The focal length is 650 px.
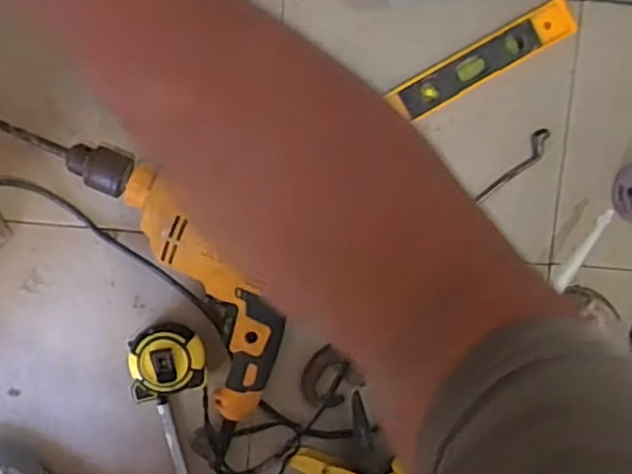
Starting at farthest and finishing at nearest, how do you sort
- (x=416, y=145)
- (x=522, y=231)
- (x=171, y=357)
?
(x=522, y=231) → (x=171, y=357) → (x=416, y=145)

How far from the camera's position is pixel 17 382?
64.6 centimetres

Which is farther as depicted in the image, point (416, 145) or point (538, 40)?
point (538, 40)

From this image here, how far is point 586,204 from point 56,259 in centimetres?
54.0

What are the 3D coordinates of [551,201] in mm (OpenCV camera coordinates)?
(246, -37, 684)

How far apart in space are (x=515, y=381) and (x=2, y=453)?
57.6 centimetres

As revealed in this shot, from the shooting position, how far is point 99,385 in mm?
652

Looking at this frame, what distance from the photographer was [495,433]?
0.664ft

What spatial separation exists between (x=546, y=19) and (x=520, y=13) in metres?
0.026

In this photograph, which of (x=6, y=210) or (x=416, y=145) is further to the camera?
(x=6, y=210)

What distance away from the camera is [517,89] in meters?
0.661

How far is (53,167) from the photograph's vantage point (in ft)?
2.043

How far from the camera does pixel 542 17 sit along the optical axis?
0.651 m

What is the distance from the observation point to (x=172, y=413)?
656mm

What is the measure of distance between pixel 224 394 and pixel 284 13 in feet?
1.233

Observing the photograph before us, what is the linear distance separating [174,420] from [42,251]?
0.212m

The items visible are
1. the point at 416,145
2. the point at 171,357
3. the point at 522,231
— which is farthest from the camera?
the point at 522,231

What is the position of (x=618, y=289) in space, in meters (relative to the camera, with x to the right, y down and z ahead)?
(0.320, 0.056, 0.688)

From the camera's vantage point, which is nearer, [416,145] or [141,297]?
[416,145]

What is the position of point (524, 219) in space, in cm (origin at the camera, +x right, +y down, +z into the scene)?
(22.0, -1.8, 68.8)

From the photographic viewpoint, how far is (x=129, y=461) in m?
0.655

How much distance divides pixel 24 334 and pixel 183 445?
0.193 m

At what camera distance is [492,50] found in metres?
0.645
